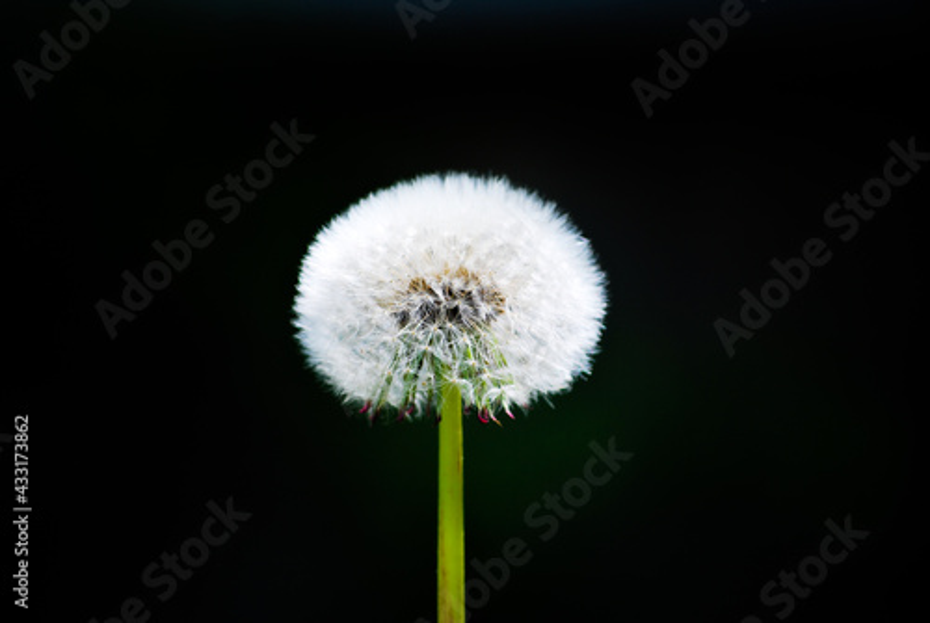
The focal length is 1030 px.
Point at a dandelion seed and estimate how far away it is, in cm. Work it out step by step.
Pixel: (449, 294)
Opposite edges: (296, 302), (601, 291)
Size in pixels = sqrt((601 - 296)^2 + (302 - 291)^2) = 305 px
Physical size: about 4.5 cm
Depth = focal length * physical size / size in pixels = 1030 * 4.5 / 305 = 15.2 cm
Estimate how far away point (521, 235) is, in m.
0.15
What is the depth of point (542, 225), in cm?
15.8
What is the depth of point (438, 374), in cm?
15.0
